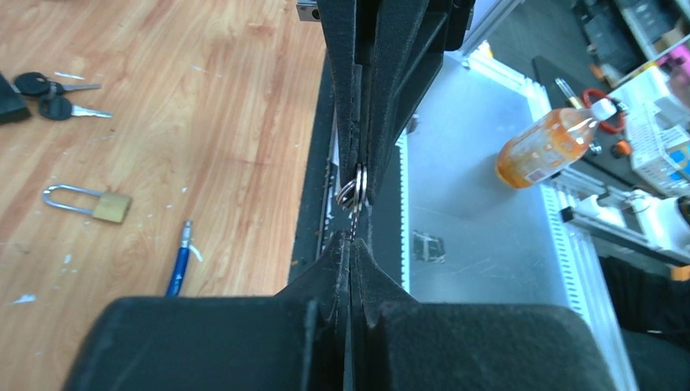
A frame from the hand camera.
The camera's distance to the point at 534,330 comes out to 3.3 cm.
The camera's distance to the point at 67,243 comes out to 33.0 cm.
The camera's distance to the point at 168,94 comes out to 44.9 cm.
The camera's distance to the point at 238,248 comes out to 40.0 cm.
